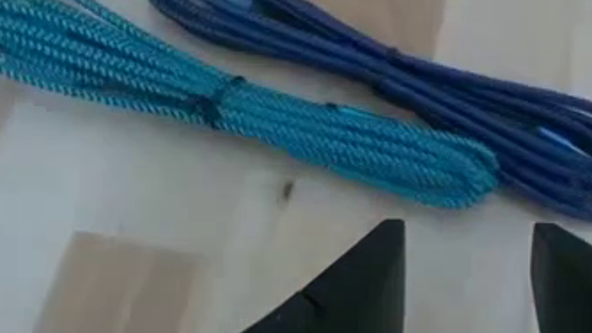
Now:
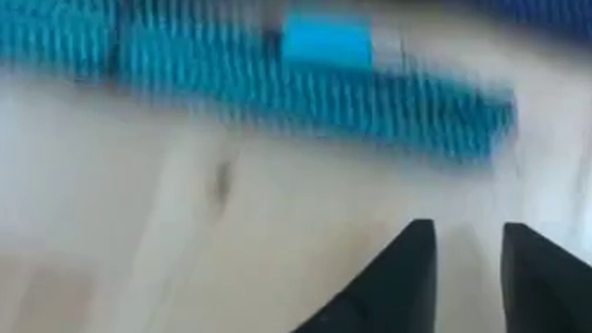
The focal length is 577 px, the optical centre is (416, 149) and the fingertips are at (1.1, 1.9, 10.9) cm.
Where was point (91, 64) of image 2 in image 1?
[197, 112]
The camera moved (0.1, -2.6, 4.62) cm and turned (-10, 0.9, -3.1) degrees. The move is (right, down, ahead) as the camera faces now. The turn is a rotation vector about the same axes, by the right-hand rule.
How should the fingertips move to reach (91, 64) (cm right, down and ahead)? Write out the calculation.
In image 1: (197, 112)
Lens distortion: small
Corrected for the turn = (197, 112) rotated by (10, -0.9, 3.1) degrees = (185, -4)
Parallax in x = 185 - 91 = 94 px
Pixels from centre = 185 - 416 = -231 px
Depth = (focal length * move right - pixels from centre * move ahead) / parallax = (577 * 0.1 - (-231) * 4.62) / 94 = (57.7 - (-1067.22)) / 94 = 1124.92 / 94 = 12.0 cm
Right of the camera = (x - centre x) * depth / focal length = (91 - 416) * 12.0 / 577 = -6.8 cm
Down from the camera = (y - centre y) * depth / focal length = (64 - 149) * 12.0 / 577 = -1.8 cm
From the fingertips = (right, down, depth) - fingertips = (-6.8, -1.8, 12.0) - (1.1, 1.9, 10.9) = (-7.9, -3.7, 1.1) cm
Would the fingertips close on that exact spot? no
